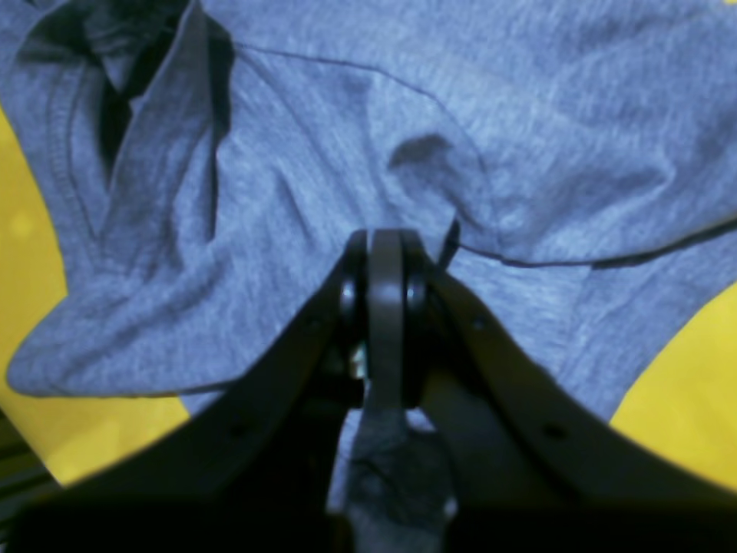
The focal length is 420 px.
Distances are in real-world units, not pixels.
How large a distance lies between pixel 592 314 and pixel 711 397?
0.048 meters

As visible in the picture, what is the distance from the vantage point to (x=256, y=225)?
0.501 feet

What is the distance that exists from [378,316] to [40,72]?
0.156 metres

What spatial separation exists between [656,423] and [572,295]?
0.053 meters

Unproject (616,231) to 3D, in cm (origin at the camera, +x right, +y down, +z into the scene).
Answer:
(7.5, -1.4, 12.4)

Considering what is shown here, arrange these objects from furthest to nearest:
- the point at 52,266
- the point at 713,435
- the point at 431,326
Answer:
1. the point at 52,266
2. the point at 713,435
3. the point at 431,326

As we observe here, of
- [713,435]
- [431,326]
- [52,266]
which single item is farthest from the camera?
[52,266]

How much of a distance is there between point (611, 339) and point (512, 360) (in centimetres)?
9.4

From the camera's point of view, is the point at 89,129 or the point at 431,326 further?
the point at 89,129

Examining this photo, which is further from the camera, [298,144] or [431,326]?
[298,144]

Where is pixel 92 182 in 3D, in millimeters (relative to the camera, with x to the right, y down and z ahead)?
(-100, -34, 158)

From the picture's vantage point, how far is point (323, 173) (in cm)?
14.9

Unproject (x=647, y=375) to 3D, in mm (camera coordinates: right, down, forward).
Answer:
(98, 35, 143)

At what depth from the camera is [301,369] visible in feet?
0.235

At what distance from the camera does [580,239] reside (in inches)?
5.05

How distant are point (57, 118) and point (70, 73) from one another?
17 millimetres

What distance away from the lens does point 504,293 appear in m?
0.149

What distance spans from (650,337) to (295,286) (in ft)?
0.411

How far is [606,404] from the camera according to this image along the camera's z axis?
14.2cm

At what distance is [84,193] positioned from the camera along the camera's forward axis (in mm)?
158

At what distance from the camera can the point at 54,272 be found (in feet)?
0.638

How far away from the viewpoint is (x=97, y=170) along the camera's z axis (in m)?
0.158

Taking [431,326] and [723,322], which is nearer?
[431,326]
